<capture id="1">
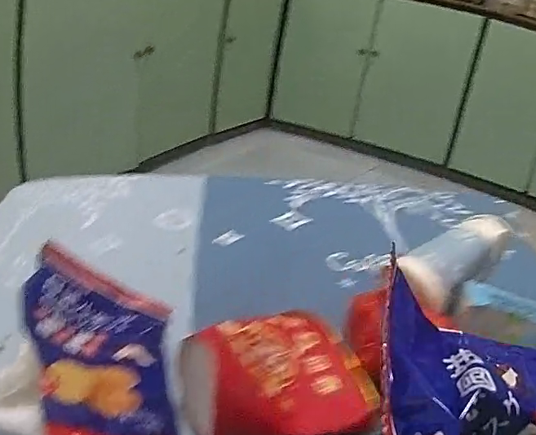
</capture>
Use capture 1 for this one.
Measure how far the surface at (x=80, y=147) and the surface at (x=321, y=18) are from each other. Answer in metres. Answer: 1.2 meters
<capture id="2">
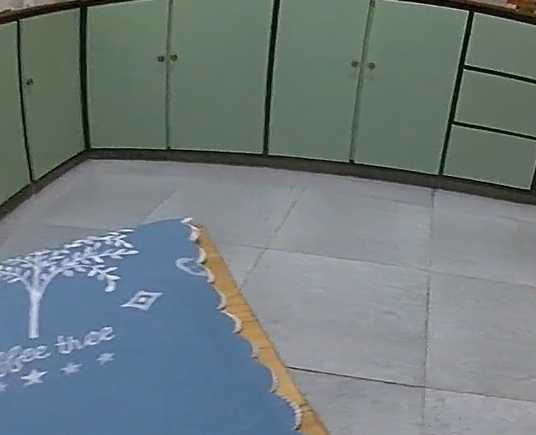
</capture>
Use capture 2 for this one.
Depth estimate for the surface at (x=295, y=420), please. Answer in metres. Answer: 0.3 meters
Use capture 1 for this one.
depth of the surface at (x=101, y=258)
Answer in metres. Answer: 0.4 meters
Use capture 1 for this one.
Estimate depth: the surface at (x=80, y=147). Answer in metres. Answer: 1.6 meters
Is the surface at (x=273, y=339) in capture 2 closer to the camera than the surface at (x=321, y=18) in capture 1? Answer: yep
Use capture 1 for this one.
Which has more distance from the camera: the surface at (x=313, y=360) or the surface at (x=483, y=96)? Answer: the surface at (x=483, y=96)
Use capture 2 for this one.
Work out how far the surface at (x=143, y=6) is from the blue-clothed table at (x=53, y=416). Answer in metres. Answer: 2.1 meters
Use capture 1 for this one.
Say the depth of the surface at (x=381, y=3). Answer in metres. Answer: 2.0 meters
